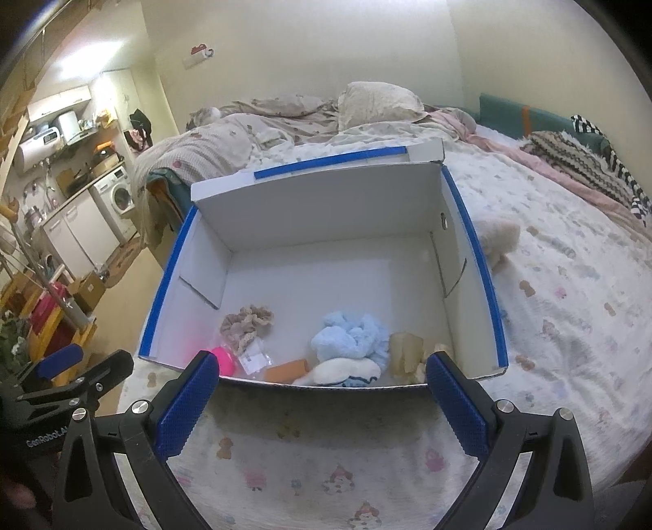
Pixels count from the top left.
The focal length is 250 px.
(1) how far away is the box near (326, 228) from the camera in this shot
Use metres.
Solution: 0.352 metres.
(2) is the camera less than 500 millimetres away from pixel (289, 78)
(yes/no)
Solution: No.
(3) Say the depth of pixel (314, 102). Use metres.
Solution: 1.263 metres.
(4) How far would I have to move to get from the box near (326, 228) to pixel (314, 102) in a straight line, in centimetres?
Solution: 138.0 centimetres.
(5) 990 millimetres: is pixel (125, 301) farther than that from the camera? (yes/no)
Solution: Yes.
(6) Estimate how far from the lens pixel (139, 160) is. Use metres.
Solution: 0.698 metres.
